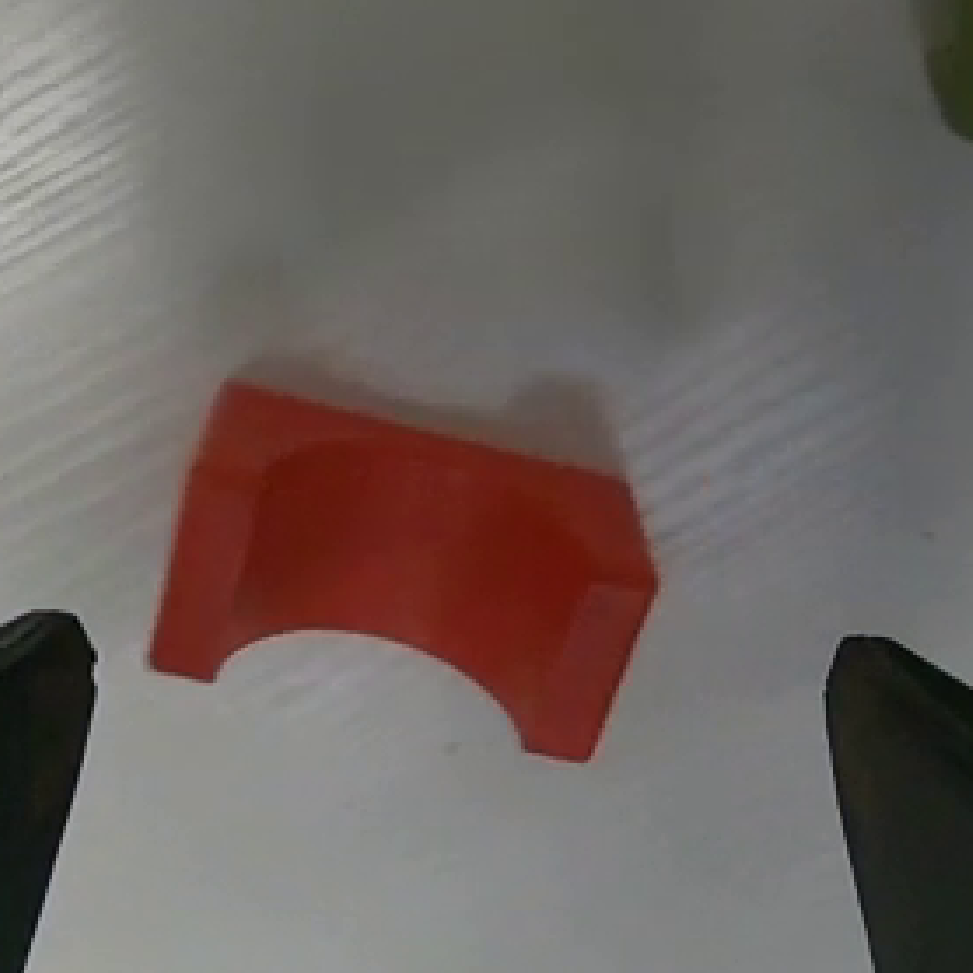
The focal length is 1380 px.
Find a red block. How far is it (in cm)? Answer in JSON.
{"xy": [404, 568], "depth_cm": 18.9}
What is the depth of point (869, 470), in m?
0.198
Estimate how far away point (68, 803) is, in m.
0.147
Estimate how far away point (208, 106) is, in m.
0.171
